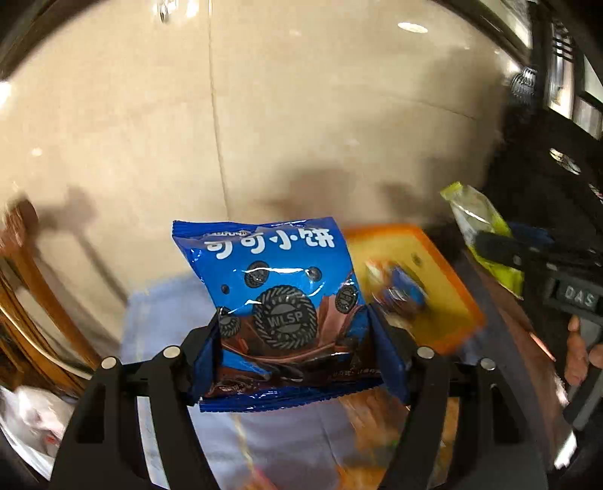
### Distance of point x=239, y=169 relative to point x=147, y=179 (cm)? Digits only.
14.6

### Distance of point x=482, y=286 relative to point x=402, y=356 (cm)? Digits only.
50.4

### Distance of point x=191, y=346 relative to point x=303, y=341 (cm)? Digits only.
4.8

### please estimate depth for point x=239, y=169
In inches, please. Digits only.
12.5

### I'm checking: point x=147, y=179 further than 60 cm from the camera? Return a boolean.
False

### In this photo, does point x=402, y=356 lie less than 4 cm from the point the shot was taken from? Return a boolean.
False

